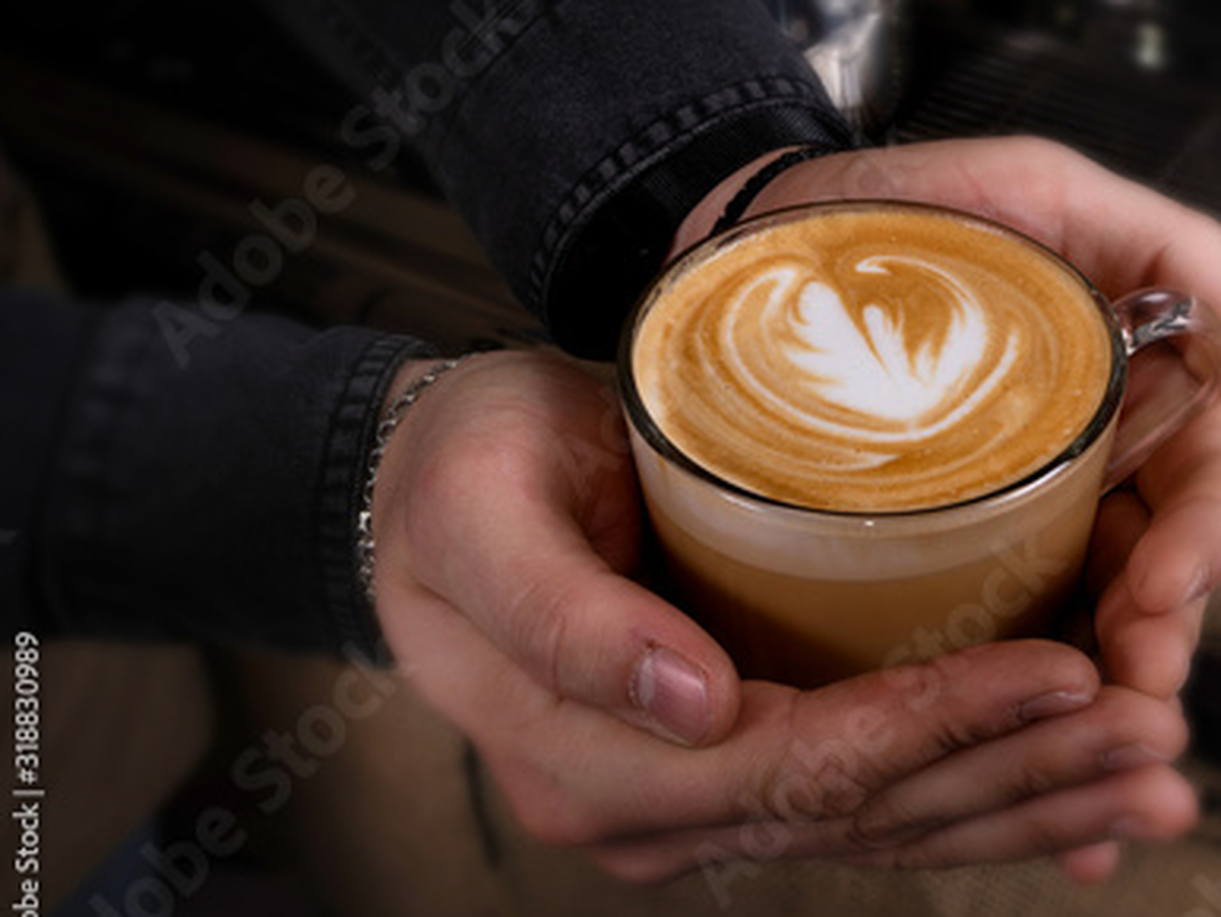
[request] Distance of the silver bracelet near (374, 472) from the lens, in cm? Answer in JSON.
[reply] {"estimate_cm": 51.5}
